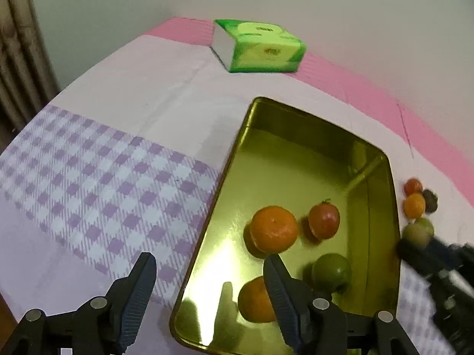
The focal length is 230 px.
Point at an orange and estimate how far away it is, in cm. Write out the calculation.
Position in the image: (274, 227)
Endpoints: (251, 240), (295, 218)
Span in the image = sqrt((295 - 251)**2 + (240 - 218)**2) = 49 px
Real span ~ 4.0 cm
Depth = focal length * real span / span in the image = 230 * 4.0 / 49 = 18.8 cm
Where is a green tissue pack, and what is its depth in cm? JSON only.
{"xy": [246, 46], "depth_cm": 29.7}
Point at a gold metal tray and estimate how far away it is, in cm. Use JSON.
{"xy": [290, 159], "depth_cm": 25.8}
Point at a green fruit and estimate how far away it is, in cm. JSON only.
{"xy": [331, 274], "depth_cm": 16.7}
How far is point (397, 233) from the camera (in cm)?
17.0
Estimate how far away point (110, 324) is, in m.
0.07
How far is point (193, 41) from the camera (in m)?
0.39
